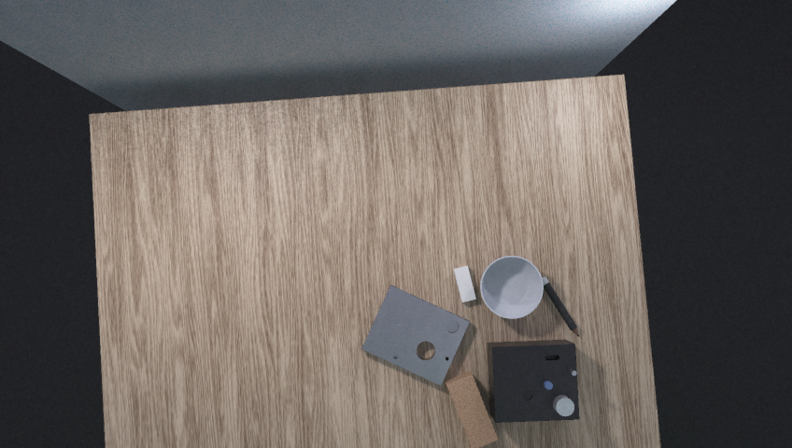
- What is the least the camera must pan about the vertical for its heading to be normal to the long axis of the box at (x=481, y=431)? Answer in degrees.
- 68°
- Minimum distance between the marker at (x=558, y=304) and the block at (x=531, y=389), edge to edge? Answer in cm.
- 1.8 cm
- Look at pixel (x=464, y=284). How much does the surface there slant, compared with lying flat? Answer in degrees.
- 1°
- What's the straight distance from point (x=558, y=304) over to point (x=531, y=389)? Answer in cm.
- 16.5 cm
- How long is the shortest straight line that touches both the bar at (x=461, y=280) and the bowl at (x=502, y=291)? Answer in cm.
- 1.6 cm
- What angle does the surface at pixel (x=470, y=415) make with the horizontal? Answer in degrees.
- 0°
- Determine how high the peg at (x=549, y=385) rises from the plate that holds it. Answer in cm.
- 1.3 cm
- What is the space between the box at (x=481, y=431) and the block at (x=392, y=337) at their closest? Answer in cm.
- 0.5 cm
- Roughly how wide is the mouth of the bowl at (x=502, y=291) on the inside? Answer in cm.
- 10.7 cm
